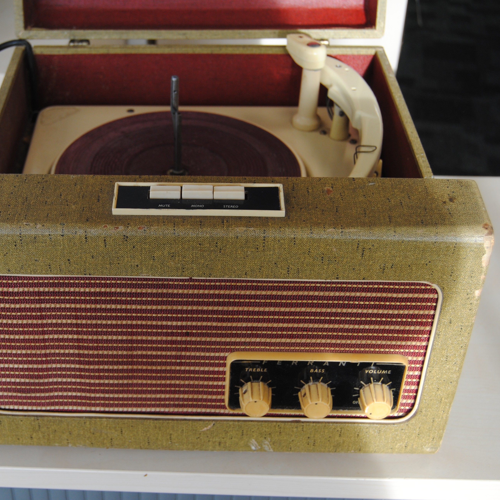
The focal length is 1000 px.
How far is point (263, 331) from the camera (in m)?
0.743
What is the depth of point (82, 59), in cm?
103.5
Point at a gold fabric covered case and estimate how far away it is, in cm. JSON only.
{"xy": [203, 250], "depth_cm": 70.3}
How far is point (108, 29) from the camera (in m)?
1.046
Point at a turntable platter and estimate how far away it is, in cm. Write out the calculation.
Position in the image: (197, 149)
Endpoints: (67, 147), (294, 154)
Apparent span = √((294 - 67)² + (154 - 147)²) = 227 px
Actual span ≈ 21.2 cm
Depth = focal length × actual span / apparent span = 1000 × 21.2 / 227 = 93.4 cm
